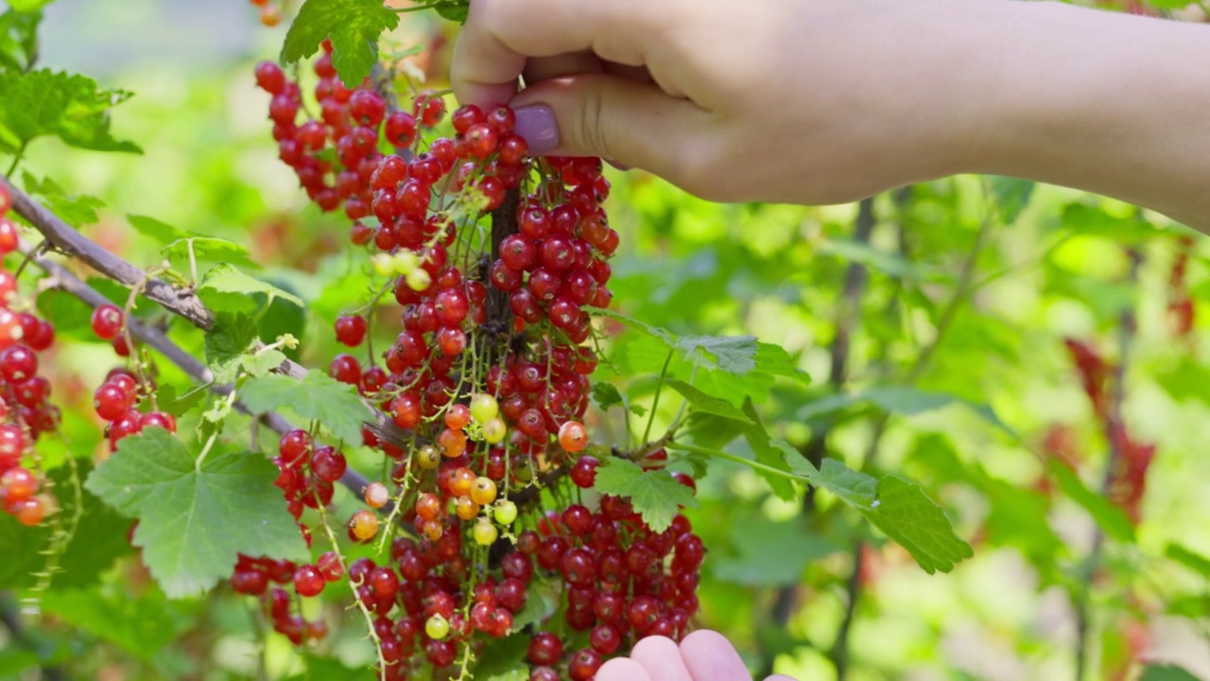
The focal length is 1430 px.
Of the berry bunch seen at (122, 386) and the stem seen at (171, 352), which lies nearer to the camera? berry bunch
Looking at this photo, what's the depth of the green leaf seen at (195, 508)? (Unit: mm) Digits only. 393
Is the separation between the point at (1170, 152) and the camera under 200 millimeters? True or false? False.
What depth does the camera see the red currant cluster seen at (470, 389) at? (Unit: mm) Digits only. 434
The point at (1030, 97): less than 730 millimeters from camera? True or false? True.
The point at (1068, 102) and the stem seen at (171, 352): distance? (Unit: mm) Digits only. 299
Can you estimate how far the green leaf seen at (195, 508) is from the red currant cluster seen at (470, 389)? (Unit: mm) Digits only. 88
